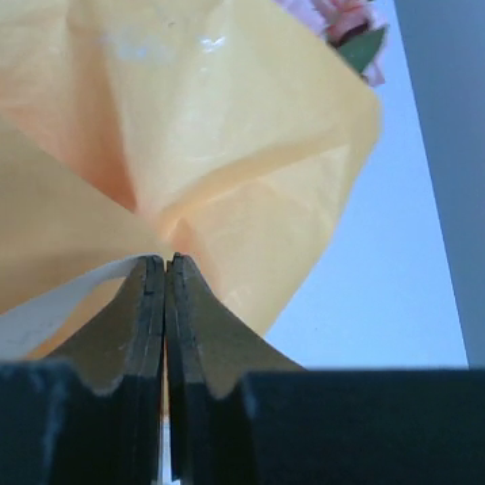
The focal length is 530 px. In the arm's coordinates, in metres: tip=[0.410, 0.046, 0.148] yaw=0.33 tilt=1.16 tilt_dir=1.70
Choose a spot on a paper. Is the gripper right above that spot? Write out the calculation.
Paper: pixel (247, 88)
Going straight down, the gripper lands at: (62, 294)
Offset right in the picture ≈ 0.038 m
Offset up in the picture ≈ 0.067 m
Picture right, in the arm's axes = (cos(yaw), sin(yaw)) = (cos(0.33), sin(0.33)) = (0.946, 0.324)
Picture up, in the arm's axes = (-sin(yaw), cos(yaw)) = (-0.324, 0.946)
Move = offset right · picture right + offset up · picture up = 0.038 · (0.946, 0.324) + 0.067 · (-0.324, 0.946) = (0.014, 0.076) m
New position = tip + move = (0.410, 0.046) + (0.014, 0.076) = (0.424, 0.122) m
Distance to move = √(0.014² + 0.076²) = 0.077 m
Lined up (within 0.02 m)? 0.077 ≥ 0.02, so no
